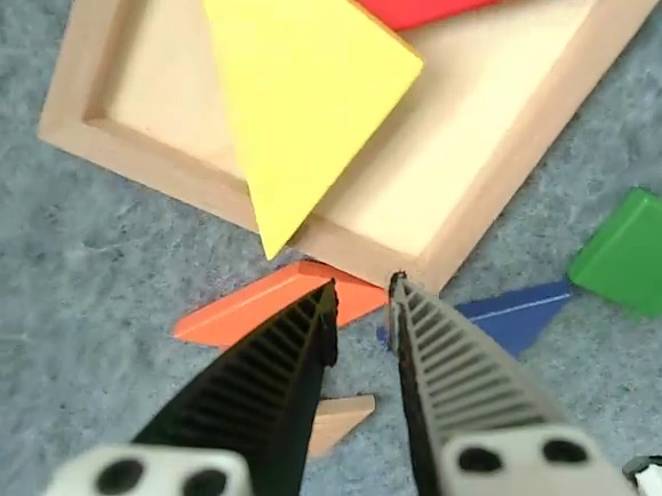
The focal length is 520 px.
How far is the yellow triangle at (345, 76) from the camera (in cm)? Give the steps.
Physical span ≈ 4.9 cm
Opposite edges: (225, 104), (420, 59)
Apparent span = √((420 − 225)² + (104 − 59)²) = 200 px
Depth = focal length × physical span / apparent span = 520 × 4.9 / 200 = 12.7 cm
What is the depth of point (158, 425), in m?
0.081
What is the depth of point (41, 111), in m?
0.140
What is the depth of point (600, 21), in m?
0.127
